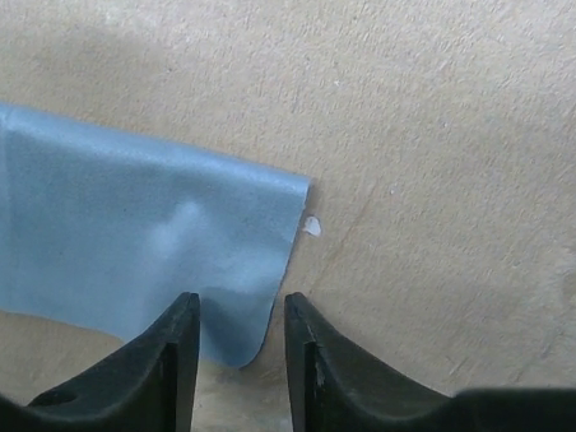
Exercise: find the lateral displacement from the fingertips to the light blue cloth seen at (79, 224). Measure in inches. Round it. Left: 2 in
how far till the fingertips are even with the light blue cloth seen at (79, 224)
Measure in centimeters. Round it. ~2 cm
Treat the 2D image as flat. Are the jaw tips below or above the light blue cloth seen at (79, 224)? Below
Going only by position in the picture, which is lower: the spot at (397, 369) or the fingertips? The spot at (397, 369)
